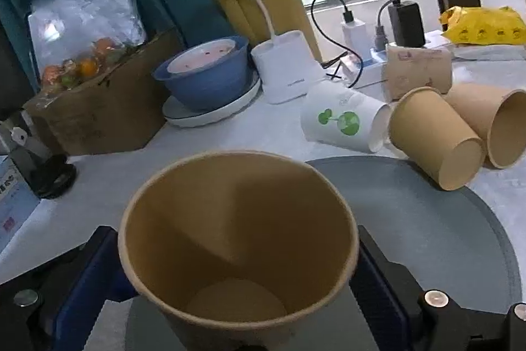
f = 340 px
For the blue bowl, the width is 13.2 centimetres.
Out of the yellow bag at [477, 26] and the white desk lamp, closest to the camera is the yellow bag.
The camera is separated from the cardboard box at [114, 113] by 51.0 centimetres.
